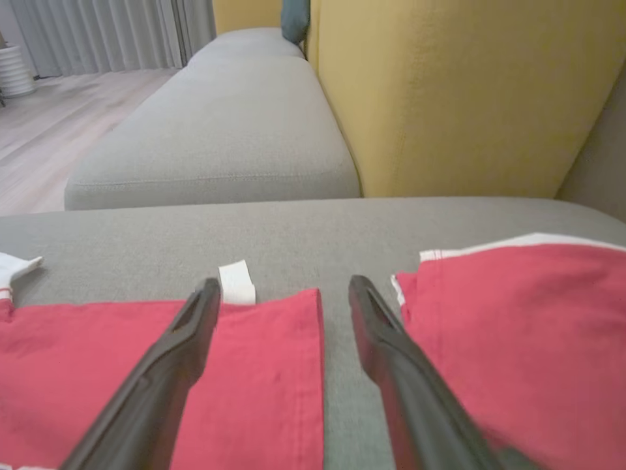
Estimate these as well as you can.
Operator: I'd like to know the distance between the spot at pixel (130, 314) and the spot at pixel (314, 291). Report lengths in millimetres.
Robot: 147 mm
Operator: Guess how far the spot at pixel (353, 252) is from the lens. Report lengths in millimetres.
Robot: 319 mm
Operator: How far back is the spot at pixel (229, 60) relative to the spot at pixel (510, 397), as seen by the camera (millimetres)?
Robot: 1148 mm
Operator: Going by depth from the camera, is the spot at pixel (153, 452) the nearer one relative to the spot at pixel (130, 314)? Write 1 for yes and 0 for no.
Robot: 1
